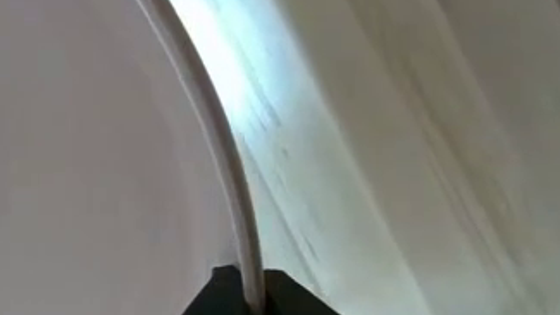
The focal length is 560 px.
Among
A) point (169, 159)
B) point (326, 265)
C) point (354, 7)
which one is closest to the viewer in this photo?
point (169, 159)

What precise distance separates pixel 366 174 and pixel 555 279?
11.0cm

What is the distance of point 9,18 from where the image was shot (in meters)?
0.118

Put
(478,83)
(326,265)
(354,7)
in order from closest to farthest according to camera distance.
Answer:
(478,83)
(354,7)
(326,265)

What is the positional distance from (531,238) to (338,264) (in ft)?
0.445

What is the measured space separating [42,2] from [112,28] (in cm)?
1.9

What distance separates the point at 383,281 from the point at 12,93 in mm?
282

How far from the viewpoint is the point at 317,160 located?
1.186ft

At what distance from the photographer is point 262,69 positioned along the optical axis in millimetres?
367

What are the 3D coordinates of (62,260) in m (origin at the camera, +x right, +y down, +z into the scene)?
(-0.056, 0.026, 0.136)

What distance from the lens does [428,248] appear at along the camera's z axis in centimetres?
32.3

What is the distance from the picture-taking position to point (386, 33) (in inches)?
11.55

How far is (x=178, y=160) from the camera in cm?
11.2

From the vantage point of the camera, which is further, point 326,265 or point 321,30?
point 326,265

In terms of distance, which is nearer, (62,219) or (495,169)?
(62,219)

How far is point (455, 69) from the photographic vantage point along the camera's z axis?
0.899ft

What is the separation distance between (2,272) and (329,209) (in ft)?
0.821

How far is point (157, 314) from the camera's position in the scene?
12.8cm

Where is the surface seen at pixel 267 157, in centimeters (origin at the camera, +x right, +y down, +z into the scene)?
(-1.0, 0.0, 39.5)

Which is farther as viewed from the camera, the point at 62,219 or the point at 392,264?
the point at 392,264

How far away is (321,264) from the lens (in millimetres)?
396

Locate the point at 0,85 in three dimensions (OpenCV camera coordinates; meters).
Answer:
(-0.066, -0.017, 0.126)

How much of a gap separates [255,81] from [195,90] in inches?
11.52
